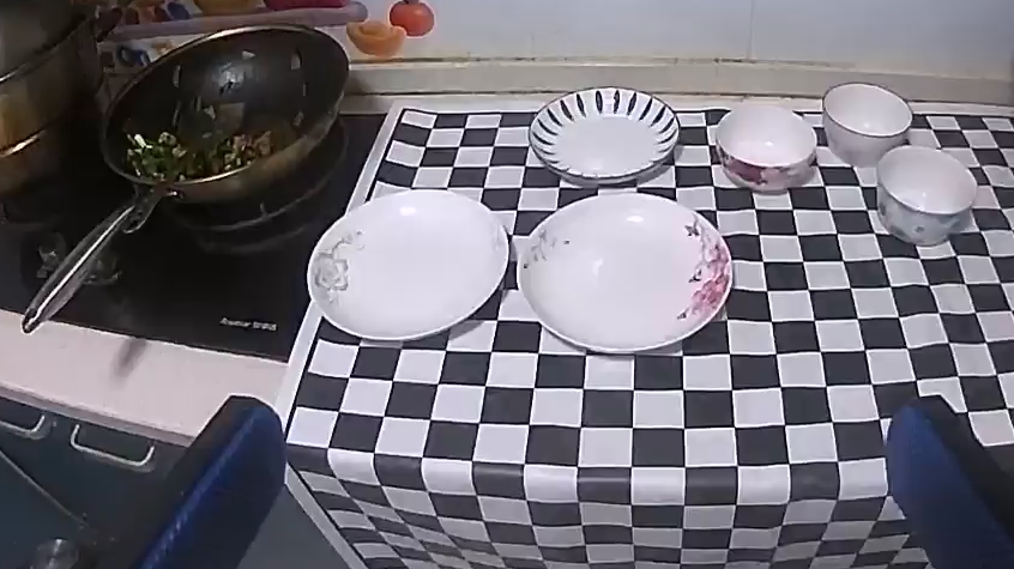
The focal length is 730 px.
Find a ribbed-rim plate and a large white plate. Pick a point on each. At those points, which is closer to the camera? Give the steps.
Ribbed-rim plate: pixel (592, 137), depth ≈ 98.1 cm
Large white plate: pixel (620, 272), depth ≈ 80.7 cm
Compare the depths: 80.7 < 98.1
Answer: large white plate
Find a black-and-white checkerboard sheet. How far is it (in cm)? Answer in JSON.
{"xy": [506, 467], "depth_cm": 63.7}
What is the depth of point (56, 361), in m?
0.727
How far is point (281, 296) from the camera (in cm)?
79.5
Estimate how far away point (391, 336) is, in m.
0.735
